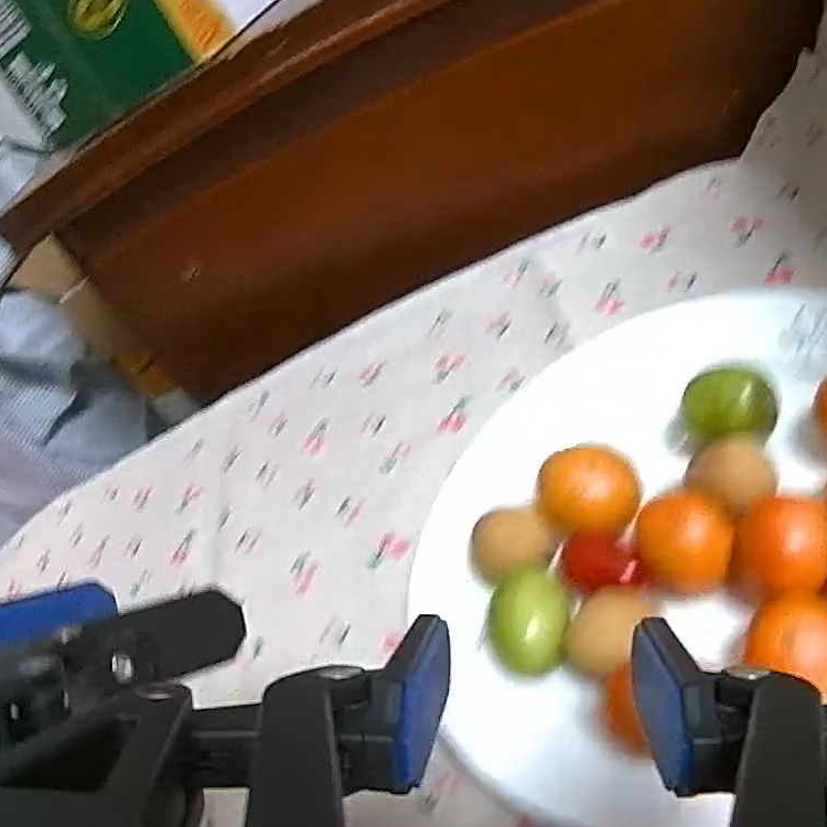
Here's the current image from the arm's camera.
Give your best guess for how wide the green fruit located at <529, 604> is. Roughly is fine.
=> Somewhere near 1 inch.
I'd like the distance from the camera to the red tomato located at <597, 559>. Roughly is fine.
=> The depth is 10 inches.
